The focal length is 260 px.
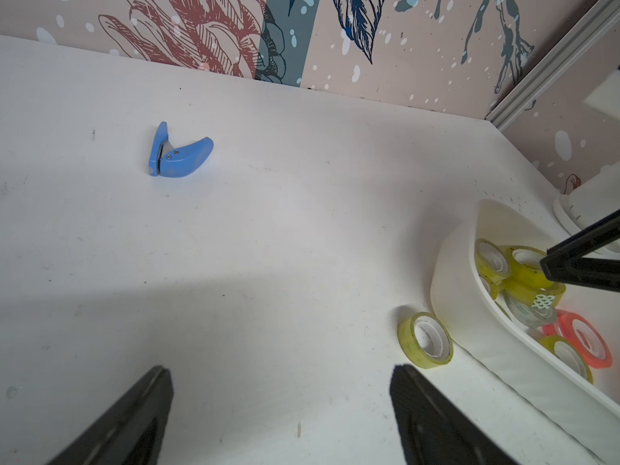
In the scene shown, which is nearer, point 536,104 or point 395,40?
point 395,40

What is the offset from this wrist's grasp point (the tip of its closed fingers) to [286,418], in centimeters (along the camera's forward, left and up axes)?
(8.3, 0.6, -6.9)

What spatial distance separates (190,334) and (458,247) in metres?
0.24

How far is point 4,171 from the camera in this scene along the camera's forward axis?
18.5 centimetres

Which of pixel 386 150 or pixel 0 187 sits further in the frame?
pixel 386 150

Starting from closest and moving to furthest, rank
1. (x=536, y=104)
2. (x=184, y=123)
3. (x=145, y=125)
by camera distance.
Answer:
(x=145, y=125)
(x=184, y=123)
(x=536, y=104)

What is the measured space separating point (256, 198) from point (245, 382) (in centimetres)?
16.1

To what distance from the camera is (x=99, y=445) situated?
57 mm

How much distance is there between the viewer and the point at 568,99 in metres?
0.64

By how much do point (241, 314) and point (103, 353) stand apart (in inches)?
3.59

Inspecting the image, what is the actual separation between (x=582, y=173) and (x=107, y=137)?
89.3cm

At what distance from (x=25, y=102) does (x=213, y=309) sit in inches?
10.63

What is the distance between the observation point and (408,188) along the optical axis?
39.3cm

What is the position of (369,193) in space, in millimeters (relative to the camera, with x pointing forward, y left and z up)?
(352, -76, 48)

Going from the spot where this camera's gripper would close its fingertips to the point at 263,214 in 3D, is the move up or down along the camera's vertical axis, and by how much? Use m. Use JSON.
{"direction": "up", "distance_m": 0.067}

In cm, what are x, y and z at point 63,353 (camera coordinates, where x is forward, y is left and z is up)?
(14.6, 15.2, -7.0)

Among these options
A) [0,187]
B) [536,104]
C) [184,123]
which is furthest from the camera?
[536,104]

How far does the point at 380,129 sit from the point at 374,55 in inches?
6.09

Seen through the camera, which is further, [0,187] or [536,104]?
[536,104]

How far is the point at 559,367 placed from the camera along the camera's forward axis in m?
0.21

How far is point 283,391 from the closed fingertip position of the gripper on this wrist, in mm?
108

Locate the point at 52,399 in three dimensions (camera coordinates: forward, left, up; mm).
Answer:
(135, 146, -89)

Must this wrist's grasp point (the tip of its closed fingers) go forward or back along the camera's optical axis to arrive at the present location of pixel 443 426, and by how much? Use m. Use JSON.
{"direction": "back", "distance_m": 0.023}

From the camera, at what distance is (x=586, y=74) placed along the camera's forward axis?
2.015ft

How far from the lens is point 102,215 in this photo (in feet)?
0.65

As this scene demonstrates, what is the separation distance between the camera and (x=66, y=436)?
13.0 centimetres

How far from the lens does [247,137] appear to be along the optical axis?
0.32 metres
